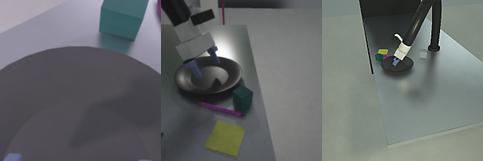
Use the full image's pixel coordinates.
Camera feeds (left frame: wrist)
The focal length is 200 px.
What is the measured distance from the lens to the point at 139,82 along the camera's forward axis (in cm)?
17.2

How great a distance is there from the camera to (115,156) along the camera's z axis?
164mm

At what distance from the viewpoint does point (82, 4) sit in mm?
222

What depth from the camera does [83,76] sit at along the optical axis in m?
0.180

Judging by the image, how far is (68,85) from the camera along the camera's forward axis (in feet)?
0.594

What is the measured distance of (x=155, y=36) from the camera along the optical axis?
0.674 ft

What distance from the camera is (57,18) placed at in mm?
217

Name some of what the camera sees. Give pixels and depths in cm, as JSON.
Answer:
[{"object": "cube", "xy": [124, 8], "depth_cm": 17.3}, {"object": "plate", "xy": [79, 130], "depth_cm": 17.2}]
